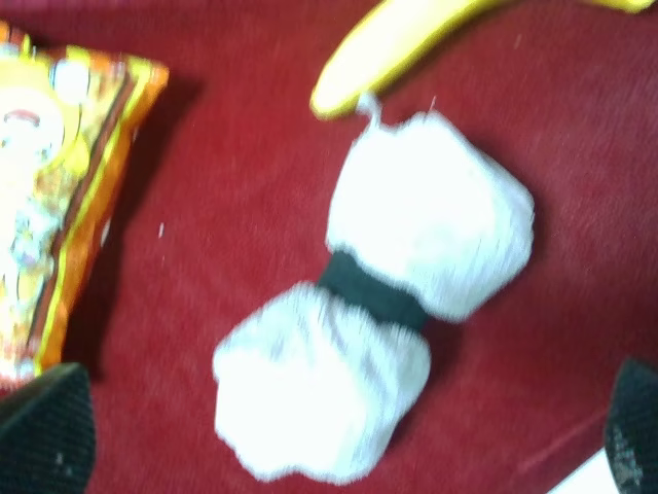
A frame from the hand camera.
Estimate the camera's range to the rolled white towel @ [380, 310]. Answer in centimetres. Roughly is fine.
28 cm
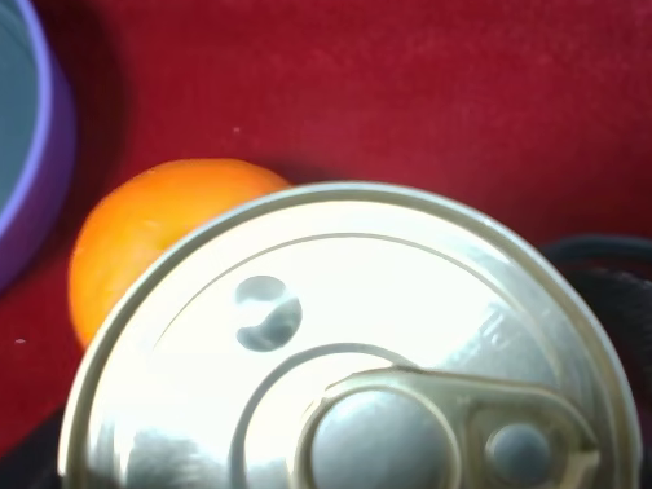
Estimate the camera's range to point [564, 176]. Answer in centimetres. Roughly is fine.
27 cm
